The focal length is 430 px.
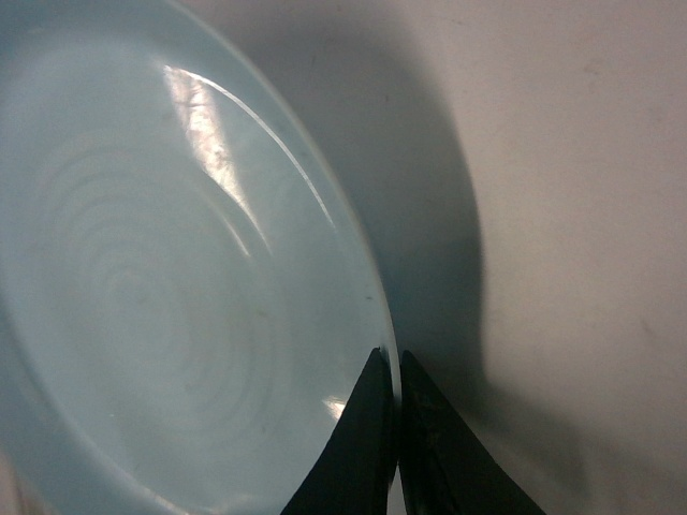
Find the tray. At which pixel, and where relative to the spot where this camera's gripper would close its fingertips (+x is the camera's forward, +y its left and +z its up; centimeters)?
(161,299), offset (2.3, 6.3, 1.3)

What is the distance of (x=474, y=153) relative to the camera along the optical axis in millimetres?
82

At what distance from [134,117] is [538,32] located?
95 mm

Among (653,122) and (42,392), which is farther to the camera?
(42,392)

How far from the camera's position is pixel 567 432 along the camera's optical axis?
8.3cm

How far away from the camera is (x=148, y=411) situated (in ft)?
0.48

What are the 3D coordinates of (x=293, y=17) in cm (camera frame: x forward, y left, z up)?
(9.7, 1.3, 5.7)

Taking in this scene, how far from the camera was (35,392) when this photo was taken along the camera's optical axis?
0.17m

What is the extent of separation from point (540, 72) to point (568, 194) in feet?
0.07

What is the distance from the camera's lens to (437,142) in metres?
0.09

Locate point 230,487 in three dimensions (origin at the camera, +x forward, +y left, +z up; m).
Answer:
(0.132, 0.037, -0.068)

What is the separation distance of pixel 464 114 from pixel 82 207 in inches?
4.46

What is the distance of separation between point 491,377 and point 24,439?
18.4 cm

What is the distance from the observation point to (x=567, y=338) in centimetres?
8.0

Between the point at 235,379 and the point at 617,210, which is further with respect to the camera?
the point at 235,379

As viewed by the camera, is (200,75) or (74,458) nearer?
(200,75)

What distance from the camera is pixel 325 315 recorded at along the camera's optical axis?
100 mm

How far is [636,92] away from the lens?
67 millimetres
